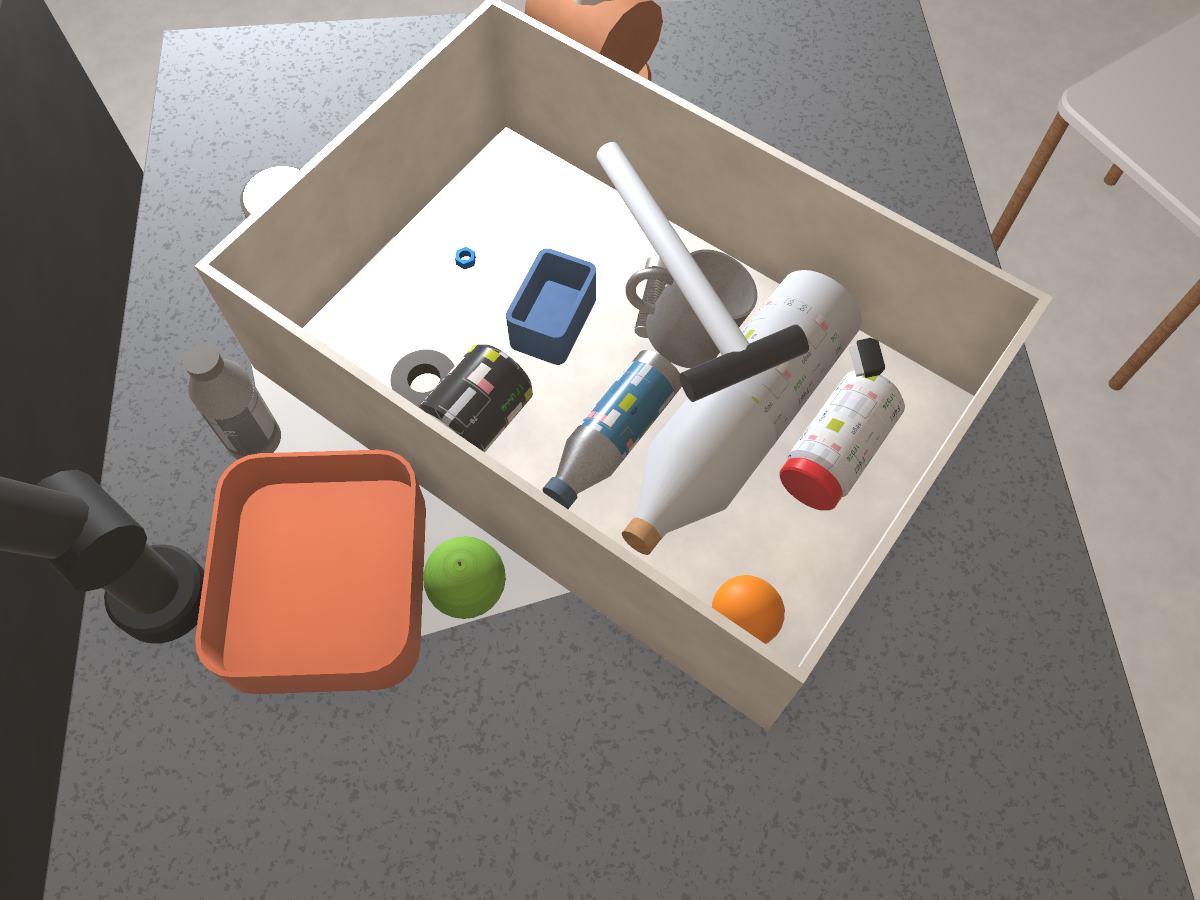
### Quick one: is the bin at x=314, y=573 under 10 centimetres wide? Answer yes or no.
no

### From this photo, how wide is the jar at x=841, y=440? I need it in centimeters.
6.1

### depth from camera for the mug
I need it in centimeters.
96.1

